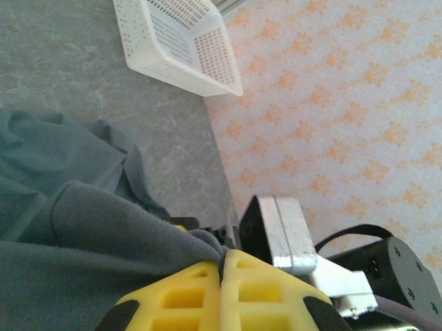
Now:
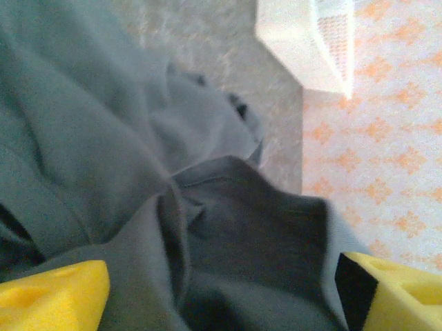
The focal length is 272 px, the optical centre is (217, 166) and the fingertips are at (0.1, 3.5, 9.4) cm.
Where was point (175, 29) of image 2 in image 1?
[33, 83]
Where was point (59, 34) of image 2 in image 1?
out of view
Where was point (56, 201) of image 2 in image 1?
out of view
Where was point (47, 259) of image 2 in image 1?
out of view
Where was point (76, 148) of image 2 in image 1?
out of view
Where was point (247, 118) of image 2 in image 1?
[112, 136]
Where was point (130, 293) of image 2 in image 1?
out of view
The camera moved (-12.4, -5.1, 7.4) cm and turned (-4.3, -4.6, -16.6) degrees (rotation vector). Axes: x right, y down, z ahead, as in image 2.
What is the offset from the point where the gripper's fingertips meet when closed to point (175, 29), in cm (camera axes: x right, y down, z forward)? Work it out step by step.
Match in image 1: (33, 83)
Lens distortion: small
With the camera's turn undone = (33, 83) rotated by (4.3, 4.6, 16.6) degrees = (91, 19)
Shift in x = 91 − 175 = -84 px
Pixels from centre = 91 − 217 = -126 px
Depth = (focal length × move right − pixels from centre × move ahead) ÷ shift = (272 × (-12.4) − (-126) × 7.4) ÷ (-84) = (-3372.8 − (-932.4)) ÷ (-84) = -2440.4 ÷ (-84) = 29.1 cm
Right of the camera = (x − centre x) × depth ÷ focal length = (175 − 217) × 29.1 ÷ 272 = -4.5 cm
Down from the camera = (y − centre y) × depth ÷ focal length = (29 − 166) × 29.1 ÷ 272 = -14.7 cm
From the fingertips = (right, down, depth) − fingertips = (-4.5, -14.7, 29.1) − (0.1, 3.5, 9.4) = (-4.6, -18.2, 19.7) cm
Would the fingertips close on that exact spot? no
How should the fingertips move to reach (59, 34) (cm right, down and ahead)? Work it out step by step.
Match in image 1: out of view, so can't triangulate
Depth by eye ≈ 14.1 cm
Right of the camera = (x − centre x) × depth ÷ focal length = (59 − 217) × 14.1 ÷ 272 = -8.2 cm
Down from the camera = (y − centre y) × depth ÷ focal length = (34 − 166) × 14.1 ÷ 272 = -6.8 cm
From the fingertips = (right, down, depth) − fingertips = (-8.2, -6.8, 14.1) − (0.1, 3.5, 9.4) = (-8.3, -10.3, 4.7) cm
Would the fingertips close on that exact spot? no
